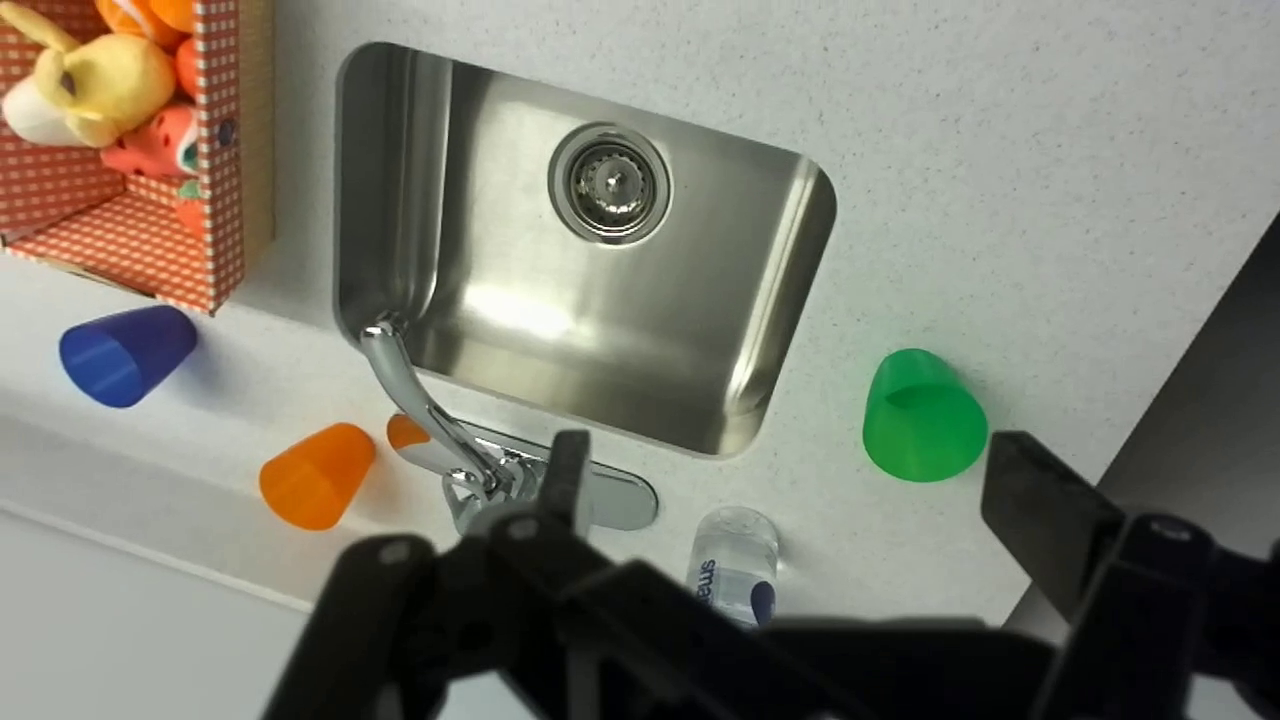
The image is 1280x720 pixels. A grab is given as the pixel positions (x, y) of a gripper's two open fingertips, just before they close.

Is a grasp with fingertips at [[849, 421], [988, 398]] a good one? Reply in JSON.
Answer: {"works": true}

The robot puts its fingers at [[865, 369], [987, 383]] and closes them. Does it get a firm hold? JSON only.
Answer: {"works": true}

